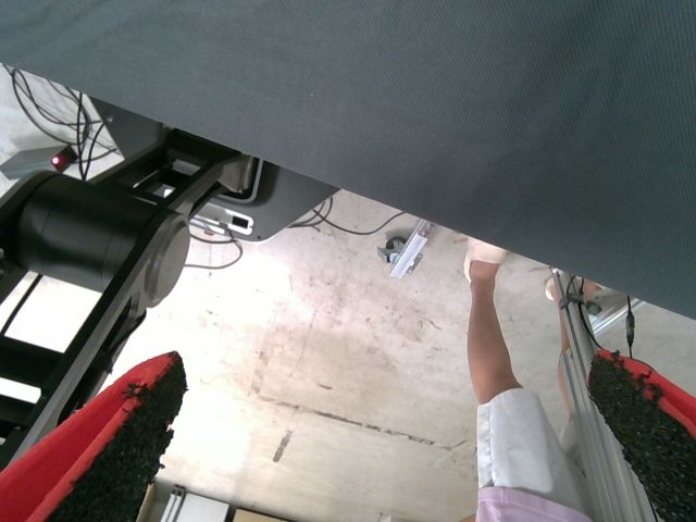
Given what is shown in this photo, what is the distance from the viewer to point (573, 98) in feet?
0.488

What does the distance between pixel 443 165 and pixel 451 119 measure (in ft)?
0.067

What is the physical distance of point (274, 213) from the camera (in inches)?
35.99

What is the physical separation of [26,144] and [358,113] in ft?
4.690

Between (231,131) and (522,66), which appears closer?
(522,66)

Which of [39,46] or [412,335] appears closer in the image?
[39,46]

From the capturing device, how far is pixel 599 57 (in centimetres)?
13.9

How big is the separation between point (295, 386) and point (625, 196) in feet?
6.664

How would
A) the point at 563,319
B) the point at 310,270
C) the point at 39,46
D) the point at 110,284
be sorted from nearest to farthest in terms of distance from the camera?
the point at 39,46 < the point at 110,284 < the point at 563,319 < the point at 310,270

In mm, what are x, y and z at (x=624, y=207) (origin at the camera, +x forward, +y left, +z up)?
(175, -115, 26)

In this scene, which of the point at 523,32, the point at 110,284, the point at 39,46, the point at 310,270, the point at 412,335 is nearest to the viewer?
the point at 523,32

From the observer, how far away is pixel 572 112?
15.2 cm

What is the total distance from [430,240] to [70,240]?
1002mm

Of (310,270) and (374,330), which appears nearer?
(310,270)

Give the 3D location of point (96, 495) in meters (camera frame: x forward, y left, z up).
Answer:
(0.064, 0.039, -0.035)

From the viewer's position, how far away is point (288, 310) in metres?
1.647

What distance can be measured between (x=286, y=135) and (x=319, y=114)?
0.018 metres

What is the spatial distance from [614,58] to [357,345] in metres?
1.645

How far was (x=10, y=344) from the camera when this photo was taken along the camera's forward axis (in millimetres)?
379

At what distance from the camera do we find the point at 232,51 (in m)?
0.156

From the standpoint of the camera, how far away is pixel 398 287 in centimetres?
145.7

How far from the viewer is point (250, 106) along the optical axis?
0.170 m

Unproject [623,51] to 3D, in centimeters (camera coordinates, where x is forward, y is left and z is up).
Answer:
(13.6, -8.9, 7.1)
